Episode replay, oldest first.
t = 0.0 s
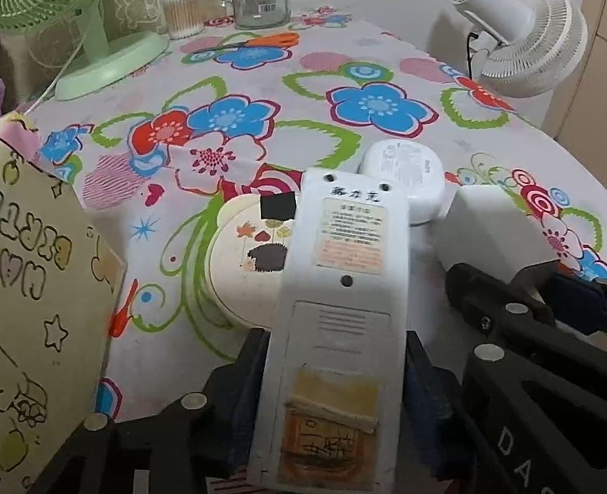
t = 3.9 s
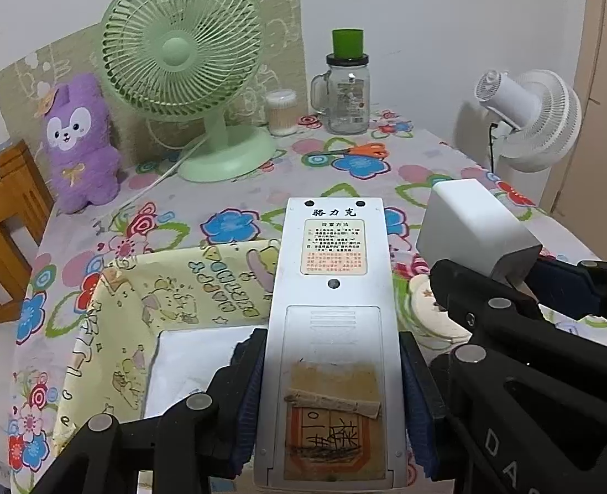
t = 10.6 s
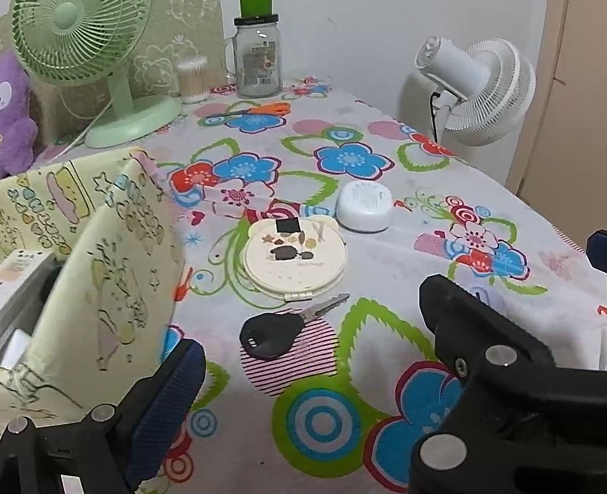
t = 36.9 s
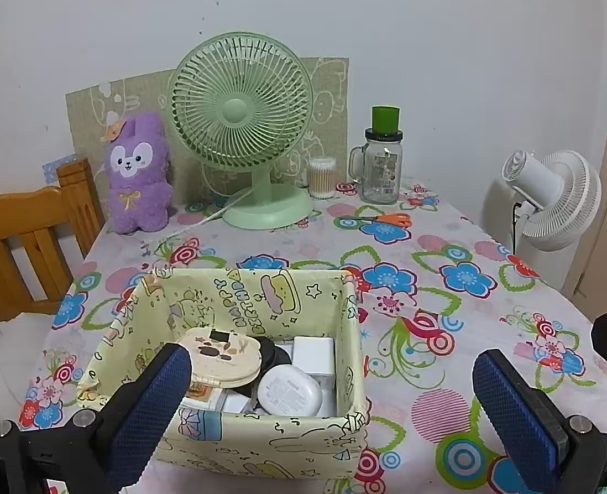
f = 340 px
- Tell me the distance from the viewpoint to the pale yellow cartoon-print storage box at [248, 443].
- 17.8 cm
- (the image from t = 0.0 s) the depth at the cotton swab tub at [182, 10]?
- 37.1 cm
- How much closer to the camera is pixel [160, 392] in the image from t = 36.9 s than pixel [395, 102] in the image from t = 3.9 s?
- 64.0 cm
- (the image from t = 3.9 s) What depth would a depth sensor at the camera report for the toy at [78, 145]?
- 42.9 cm
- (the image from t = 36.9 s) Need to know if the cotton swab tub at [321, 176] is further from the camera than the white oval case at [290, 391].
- yes
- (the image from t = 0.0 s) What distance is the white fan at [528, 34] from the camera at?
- 43.8 cm
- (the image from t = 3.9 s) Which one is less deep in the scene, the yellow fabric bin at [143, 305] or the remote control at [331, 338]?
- the remote control
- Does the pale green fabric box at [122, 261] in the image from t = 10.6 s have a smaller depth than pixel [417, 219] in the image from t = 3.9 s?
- yes
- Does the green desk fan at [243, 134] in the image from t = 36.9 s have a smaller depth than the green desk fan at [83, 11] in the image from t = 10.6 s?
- no
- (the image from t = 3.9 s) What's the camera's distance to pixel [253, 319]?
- 27.4 cm
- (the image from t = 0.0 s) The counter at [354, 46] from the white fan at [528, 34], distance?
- 42.0 cm
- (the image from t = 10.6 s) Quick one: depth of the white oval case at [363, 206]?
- 25.3 cm
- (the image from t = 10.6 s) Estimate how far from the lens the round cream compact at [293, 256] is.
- 23.3 cm
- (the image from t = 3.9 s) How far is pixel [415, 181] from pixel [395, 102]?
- 37.9 cm
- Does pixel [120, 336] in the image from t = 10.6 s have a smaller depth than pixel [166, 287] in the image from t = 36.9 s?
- yes
